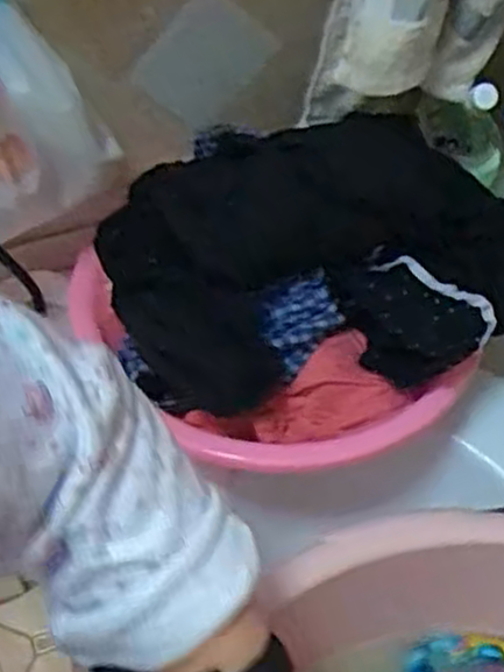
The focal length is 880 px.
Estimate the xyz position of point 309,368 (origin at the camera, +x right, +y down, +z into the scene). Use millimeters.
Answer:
(45, 26, 686)

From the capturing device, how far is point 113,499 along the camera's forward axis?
1.204ft

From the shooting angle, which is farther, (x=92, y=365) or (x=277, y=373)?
(x=277, y=373)

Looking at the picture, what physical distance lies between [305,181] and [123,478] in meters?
0.37

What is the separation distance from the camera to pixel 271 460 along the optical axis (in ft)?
2.16

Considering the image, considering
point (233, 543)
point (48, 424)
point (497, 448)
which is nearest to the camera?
point (48, 424)

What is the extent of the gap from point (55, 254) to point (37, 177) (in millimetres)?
197

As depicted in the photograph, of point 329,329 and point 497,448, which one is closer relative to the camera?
point 329,329

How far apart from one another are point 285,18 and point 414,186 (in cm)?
20.1

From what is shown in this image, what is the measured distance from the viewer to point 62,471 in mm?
353

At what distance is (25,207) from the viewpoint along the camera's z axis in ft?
2.17

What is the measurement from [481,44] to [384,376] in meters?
0.26

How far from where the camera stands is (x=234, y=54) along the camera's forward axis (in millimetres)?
791

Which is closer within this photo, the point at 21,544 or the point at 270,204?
the point at 21,544

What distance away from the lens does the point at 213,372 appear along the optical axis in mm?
678

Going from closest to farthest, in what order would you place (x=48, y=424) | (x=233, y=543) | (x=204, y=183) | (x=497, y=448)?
(x=48, y=424)
(x=233, y=543)
(x=204, y=183)
(x=497, y=448)

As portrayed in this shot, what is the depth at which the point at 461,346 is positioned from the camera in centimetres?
66.5

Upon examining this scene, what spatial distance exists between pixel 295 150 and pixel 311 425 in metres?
0.21

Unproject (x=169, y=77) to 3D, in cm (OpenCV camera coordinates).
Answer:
(-7.2, -22.5, 79.8)

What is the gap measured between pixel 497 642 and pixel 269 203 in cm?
35.8

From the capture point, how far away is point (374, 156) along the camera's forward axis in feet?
2.25

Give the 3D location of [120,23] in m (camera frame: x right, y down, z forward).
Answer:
(-0.106, -0.250, 0.740)

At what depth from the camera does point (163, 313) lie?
2.223 ft
